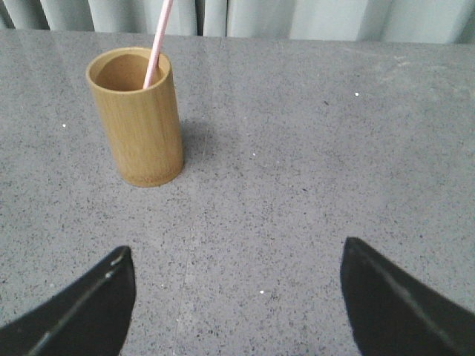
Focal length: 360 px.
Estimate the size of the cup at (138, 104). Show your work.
Real span ≈ 14.7 cm
Endpoints: (120, 48), (165, 181)
Span in the image = √((165 - 120)² + (181 - 48)²) = 140 px
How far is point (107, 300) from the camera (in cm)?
9.0
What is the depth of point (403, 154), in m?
0.46
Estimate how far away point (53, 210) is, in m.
0.39
